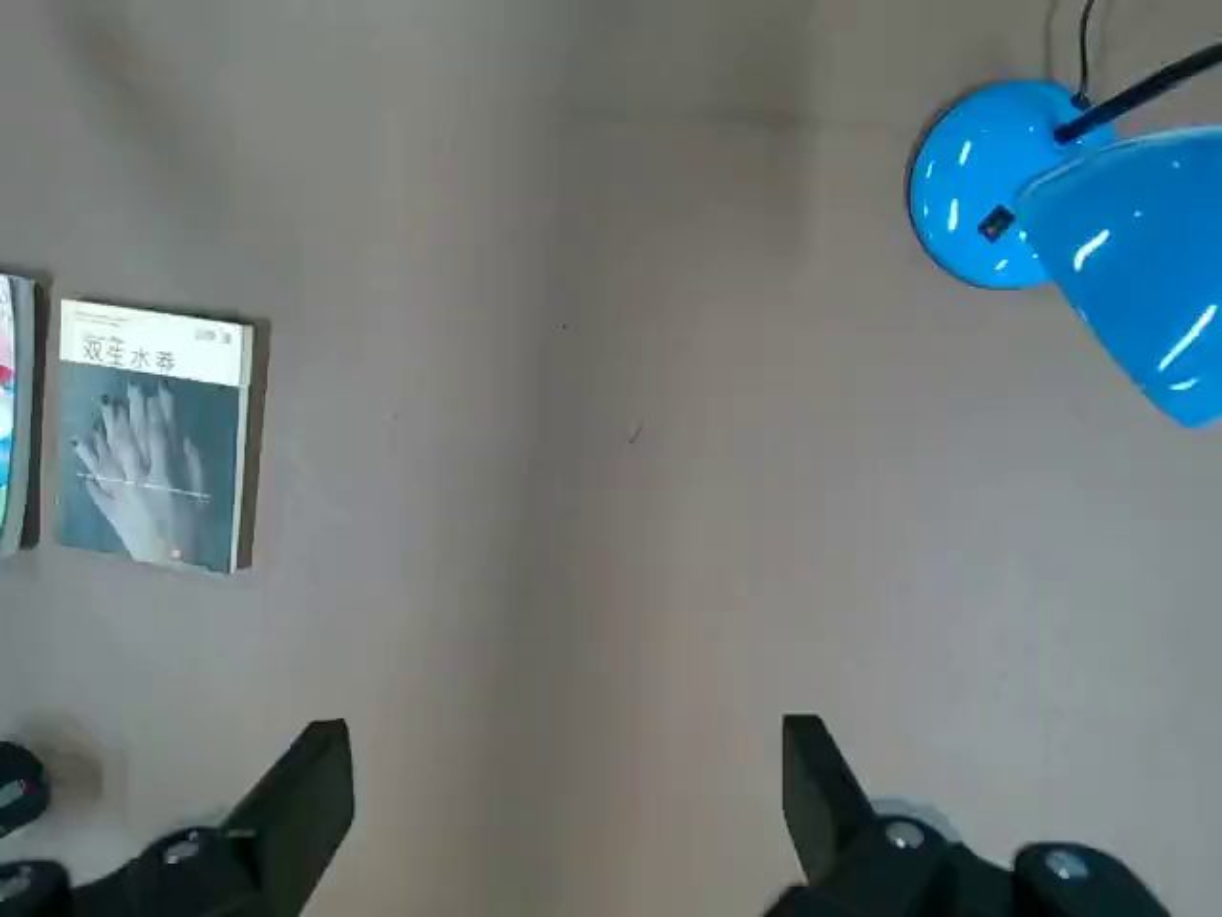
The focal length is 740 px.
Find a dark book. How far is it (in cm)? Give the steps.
Position in the image: (155, 383)
Opposite edges: (149, 562), (157, 312)
Span in pixels = sqrt((157 - 149)**2 + (562 - 312)**2) = 250 px
Physical span ~ 21.2 cm
Depth = focal length * physical span / span in pixels = 740 * 21.2 / 250 = 62.8 cm
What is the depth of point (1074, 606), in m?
0.55
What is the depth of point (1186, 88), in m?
0.49
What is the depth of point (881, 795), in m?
0.58
